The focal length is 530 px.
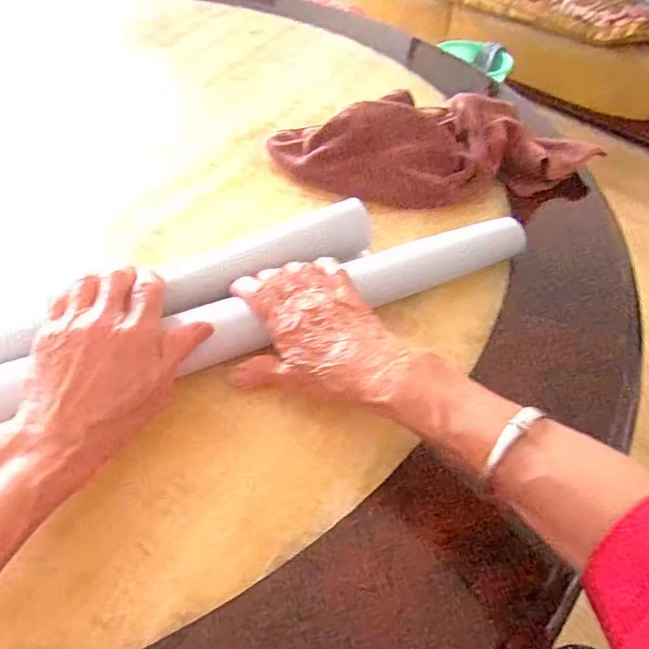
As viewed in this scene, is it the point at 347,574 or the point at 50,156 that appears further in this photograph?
the point at 50,156

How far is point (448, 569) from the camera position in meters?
0.320

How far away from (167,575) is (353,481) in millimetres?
122

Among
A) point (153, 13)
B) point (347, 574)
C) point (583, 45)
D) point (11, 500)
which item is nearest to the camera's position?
point (11, 500)

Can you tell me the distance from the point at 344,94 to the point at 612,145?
1.989 m

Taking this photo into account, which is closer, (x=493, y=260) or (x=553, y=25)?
(x=493, y=260)

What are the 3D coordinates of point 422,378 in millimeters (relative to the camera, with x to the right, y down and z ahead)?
(58, 32, 312)

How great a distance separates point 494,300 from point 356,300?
14.7 cm

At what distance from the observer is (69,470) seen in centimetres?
28.0

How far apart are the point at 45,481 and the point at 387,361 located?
0.196 metres

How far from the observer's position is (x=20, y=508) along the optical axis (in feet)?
0.842

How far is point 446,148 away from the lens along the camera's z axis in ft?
1.800

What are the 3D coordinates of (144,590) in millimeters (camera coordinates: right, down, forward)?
(-99, 147, 291)

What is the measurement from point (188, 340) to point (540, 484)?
0.226m

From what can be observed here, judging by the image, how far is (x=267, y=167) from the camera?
1.972 ft

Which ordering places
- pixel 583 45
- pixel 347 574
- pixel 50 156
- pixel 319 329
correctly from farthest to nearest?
pixel 583 45
pixel 50 156
pixel 319 329
pixel 347 574

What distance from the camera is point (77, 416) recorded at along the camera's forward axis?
11.58 inches

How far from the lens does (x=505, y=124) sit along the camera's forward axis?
22.67 inches

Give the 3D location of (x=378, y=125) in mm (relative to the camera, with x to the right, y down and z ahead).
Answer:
(57, -210, 556)

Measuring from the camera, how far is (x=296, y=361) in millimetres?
346

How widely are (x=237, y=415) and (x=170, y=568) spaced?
0.351 ft

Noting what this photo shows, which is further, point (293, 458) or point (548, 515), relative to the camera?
point (293, 458)

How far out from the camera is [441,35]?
2.425 metres
